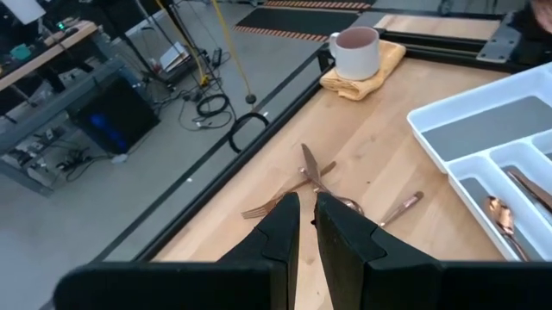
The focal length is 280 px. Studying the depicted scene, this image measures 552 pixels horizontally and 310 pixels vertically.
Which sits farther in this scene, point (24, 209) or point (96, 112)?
point (24, 209)

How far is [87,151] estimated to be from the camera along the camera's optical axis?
2.578 metres

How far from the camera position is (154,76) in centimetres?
288.0

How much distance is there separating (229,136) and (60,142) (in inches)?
71.05

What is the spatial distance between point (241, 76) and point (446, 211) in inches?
95.37

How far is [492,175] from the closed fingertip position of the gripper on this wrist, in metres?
0.417

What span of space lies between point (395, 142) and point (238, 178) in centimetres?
32.3

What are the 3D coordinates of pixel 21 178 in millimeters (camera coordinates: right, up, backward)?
(-2121, -175, -2286)

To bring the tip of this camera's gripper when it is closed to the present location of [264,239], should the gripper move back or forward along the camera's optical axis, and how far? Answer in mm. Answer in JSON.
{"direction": "back", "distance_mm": 43}

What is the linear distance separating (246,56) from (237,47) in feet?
0.924

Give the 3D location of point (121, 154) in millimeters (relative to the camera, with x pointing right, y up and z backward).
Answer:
(-1345, 26, -2378)

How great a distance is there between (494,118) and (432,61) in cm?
21.6

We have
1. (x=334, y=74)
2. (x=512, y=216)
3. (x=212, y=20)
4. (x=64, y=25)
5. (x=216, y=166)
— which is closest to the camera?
(x=512, y=216)

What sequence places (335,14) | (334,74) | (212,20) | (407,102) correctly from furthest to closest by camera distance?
(212,20), (335,14), (334,74), (407,102)

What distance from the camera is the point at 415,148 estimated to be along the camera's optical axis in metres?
0.507

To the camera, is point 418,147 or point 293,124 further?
point 293,124

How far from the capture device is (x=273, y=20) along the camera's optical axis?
313.8 cm

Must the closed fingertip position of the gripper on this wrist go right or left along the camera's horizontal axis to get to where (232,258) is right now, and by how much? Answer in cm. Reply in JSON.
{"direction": "left", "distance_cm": 2.0}

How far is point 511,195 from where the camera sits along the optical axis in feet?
1.225

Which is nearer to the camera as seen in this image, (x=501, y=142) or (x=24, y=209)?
(x=501, y=142)

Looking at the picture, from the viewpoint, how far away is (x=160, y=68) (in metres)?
2.924

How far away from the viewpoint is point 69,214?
2.135 m

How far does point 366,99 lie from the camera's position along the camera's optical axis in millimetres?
628

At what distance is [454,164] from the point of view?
0.418m

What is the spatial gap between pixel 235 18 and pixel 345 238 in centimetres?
397.4

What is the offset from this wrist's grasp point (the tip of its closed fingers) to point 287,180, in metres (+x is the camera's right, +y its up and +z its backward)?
(0.009, -0.026, -0.442)

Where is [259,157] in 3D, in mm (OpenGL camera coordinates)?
(-42, 1, -616)
